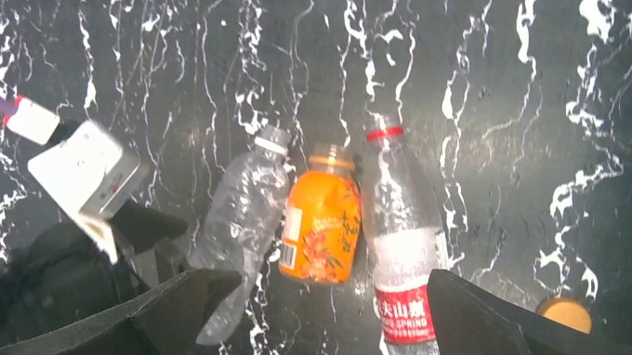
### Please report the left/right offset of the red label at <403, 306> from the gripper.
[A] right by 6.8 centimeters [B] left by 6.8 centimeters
A

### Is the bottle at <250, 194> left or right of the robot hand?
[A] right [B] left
B

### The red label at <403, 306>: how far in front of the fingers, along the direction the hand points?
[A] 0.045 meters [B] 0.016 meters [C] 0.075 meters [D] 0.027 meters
C

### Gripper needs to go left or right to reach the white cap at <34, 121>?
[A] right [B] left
B

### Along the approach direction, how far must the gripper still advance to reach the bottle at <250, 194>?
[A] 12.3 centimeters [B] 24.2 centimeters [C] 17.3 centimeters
C

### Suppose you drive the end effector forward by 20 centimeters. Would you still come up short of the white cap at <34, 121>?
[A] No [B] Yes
A

